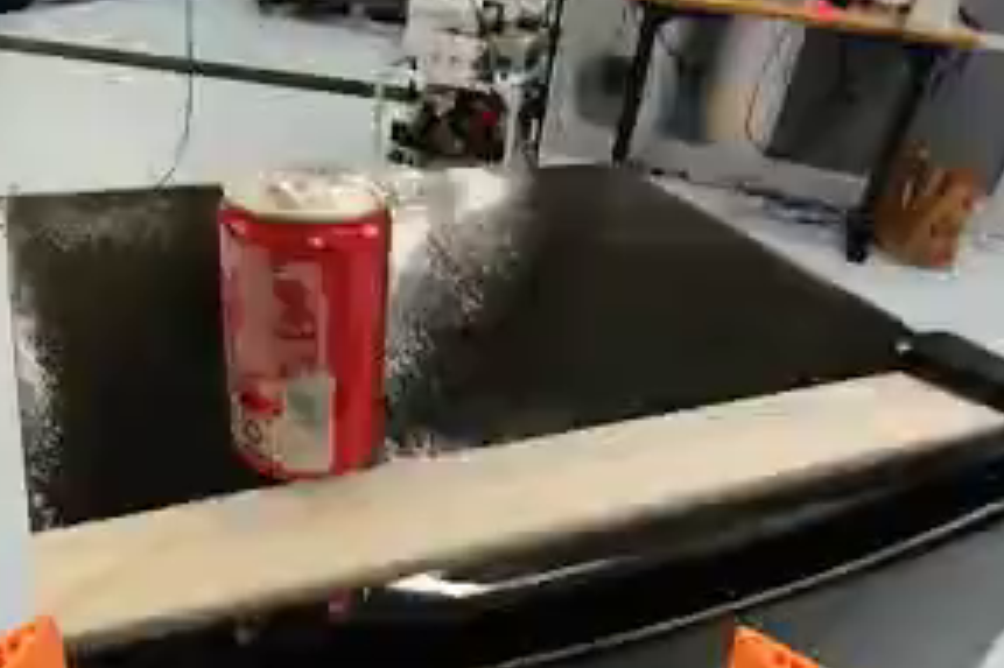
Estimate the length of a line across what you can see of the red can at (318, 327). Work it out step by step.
Real size ≈ 5.6 cm
Edge pixels: (222, 327), (386, 327)
Size in the image = 386 - 222 = 164 px
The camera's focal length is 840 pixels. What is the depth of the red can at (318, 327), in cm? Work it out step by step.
Distance from the camera = focal length × real size / size in the image = 840 × 5.6 / 164 = 28.7 cm
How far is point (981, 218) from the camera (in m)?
3.230
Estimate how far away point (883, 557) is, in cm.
34.6
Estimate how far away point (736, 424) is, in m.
0.372
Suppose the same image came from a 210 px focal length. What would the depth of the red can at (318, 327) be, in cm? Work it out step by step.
Distance from the camera = focal length × real size / size in the image = 210 × 5.6 / 164 = 7.2 cm
